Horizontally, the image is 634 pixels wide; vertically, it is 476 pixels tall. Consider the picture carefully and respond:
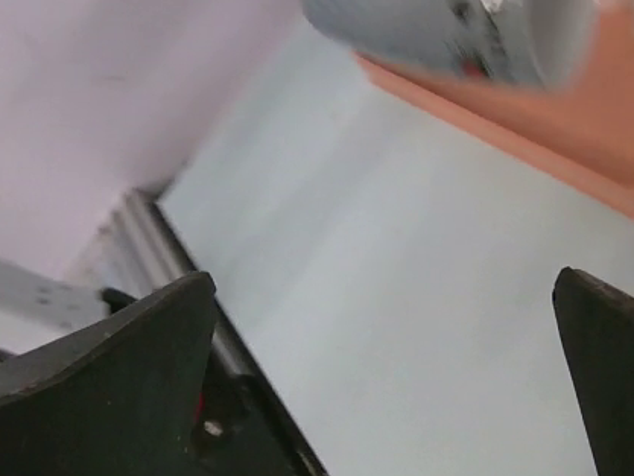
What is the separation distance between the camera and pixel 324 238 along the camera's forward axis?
609mm

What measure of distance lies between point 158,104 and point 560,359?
60.3 centimetres

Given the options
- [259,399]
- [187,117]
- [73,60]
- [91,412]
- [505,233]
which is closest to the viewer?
[91,412]

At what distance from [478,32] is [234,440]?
20.15 inches

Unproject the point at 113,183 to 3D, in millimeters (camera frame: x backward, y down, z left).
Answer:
(-839, -75, 274)

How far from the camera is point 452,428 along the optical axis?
0.458 metres

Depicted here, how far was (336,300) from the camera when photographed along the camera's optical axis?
57.4 centimetres

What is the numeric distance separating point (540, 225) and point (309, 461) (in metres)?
0.287

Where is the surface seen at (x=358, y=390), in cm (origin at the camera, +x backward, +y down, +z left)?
(-52.6, 13.3, -3.7)

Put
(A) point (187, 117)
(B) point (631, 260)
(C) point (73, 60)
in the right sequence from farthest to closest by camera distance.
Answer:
(A) point (187, 117) > (C) point (73, 60) > (B) point (631, 260)

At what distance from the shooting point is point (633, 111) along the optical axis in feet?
1.388

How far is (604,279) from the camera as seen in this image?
415mm

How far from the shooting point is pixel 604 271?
416 mm

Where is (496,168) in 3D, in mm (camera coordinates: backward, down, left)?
(-503, -61, -156)

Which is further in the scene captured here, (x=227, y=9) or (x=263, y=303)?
(x=227, y=9)

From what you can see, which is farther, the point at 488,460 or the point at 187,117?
the point at 187,117

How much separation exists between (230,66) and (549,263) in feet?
1.761

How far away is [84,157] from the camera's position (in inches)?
31.45

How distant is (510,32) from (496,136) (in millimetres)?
342

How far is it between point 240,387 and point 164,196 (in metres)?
0.322

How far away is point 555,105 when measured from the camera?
0.468 meters

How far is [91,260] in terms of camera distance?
86.9cm

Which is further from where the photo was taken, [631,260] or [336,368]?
[336,368]
